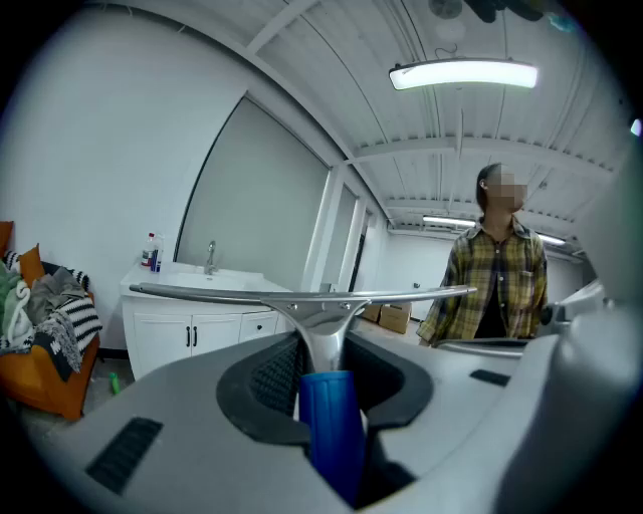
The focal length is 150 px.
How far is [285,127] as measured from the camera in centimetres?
150.3

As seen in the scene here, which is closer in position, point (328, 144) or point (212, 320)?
point (212, 320)

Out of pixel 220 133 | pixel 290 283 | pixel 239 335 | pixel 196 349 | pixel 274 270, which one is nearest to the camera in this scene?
pixel 196 349

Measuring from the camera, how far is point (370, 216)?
3.779m

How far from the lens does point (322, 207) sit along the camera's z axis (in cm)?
225.5

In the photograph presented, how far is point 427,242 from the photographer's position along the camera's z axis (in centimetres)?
414.1

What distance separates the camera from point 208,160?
3.325ft

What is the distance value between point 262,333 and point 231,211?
3.685 feet

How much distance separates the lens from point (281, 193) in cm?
169.7

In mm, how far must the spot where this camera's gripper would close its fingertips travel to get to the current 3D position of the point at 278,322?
1149

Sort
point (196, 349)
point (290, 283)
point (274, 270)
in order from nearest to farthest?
point (196, 349) < point (274, 270) < point (290, 283)

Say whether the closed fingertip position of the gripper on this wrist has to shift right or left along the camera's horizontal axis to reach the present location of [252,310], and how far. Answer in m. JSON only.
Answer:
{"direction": "left", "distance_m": 0.455}

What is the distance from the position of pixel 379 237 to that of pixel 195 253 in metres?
4.023

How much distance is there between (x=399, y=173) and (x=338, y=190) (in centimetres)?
129.8

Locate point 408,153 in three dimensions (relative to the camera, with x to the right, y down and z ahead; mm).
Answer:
(1206, -1442, 1694)

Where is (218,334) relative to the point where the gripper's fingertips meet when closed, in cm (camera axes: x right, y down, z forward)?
(-61.9, 41.2, 63.4)

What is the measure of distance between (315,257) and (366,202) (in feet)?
5.949

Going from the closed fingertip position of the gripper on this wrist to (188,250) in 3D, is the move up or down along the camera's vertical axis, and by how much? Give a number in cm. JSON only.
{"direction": "up", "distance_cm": 10.7}

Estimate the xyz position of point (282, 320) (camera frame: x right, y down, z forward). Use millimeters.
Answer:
(-306, 510, 1137)

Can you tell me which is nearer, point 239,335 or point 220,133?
point 239,335

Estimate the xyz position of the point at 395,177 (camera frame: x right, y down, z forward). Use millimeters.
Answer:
(1436, -1551, 2582)

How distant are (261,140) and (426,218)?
11.968ft

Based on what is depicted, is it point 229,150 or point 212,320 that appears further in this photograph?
point 229,150

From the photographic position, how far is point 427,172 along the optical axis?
7.033ft

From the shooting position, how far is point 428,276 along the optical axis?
157.77 inches

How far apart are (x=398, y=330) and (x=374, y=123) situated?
12.359 ft

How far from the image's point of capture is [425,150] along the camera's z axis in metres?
1.534
